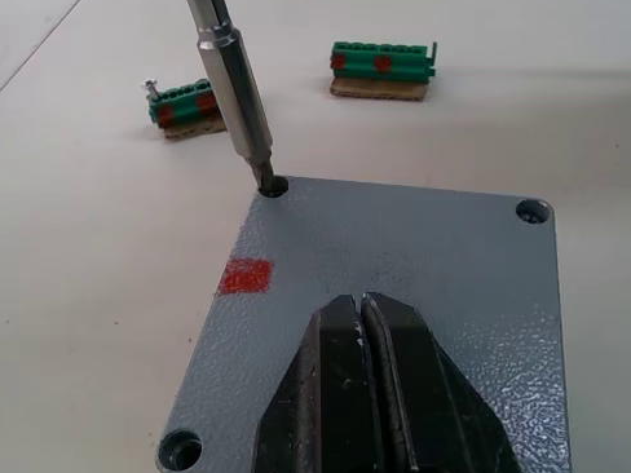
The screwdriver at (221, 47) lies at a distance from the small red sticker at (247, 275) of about 2 in.
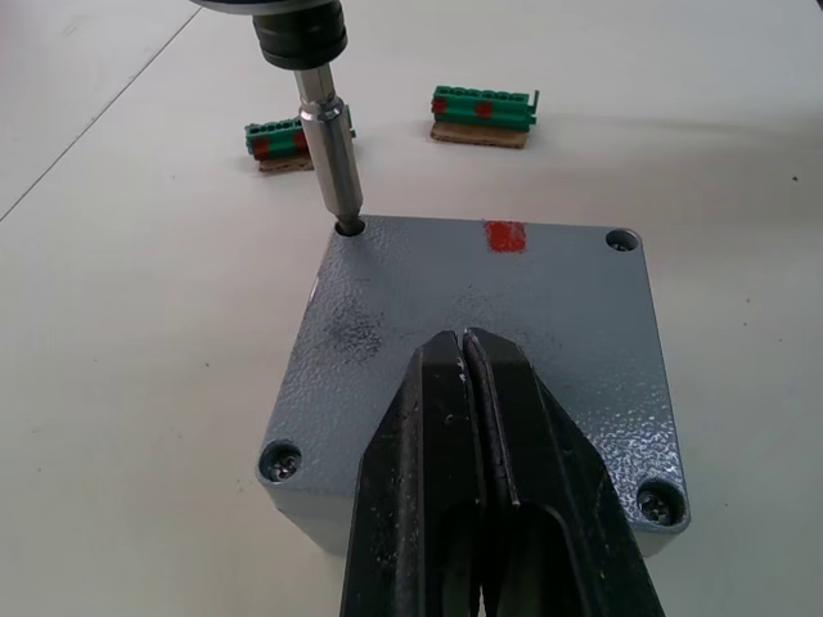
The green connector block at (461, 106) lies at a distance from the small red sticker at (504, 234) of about 5 in.
